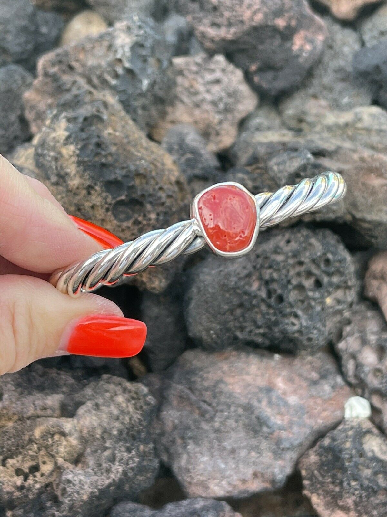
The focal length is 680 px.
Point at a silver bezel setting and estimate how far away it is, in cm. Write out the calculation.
Position in the image: (202, 228)
Edges: (208, 187), (242, 255)
Size in the image = sqrt((242 - 208)**2 + (255 - 187)**2) = 76 px
Real size ~ 1.5 cm
Depth = focal length * real size / size in the image = 680 * 1.5 / 76 = 13.4 cm
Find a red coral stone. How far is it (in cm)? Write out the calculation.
Position in the image: (228, 217)
Edges: (218, 186), (239, 250)
Size in the image = sqrt((239 - 218)**2 + (250 - 186)**2) = 67 px
Real size ~ 1.3 cm
Depth = focal length * real size / size in the image = 680 * 1.3 / 67 = 13.2 cm
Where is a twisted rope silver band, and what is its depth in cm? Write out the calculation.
Position in the image: (192, 237)
Edges: (54, 285), (343, 182)
Size in the image = sqrt((343 - 54)**2 + (285 - 182)**2) = 307 px
Real size ~ 6.1 cm
Depth = focal length * real size / size in the image = 680 * 6.1 / 307 = 13.5 cm
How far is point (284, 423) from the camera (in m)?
0.154
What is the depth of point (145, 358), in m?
0.169
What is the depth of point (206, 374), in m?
0.160
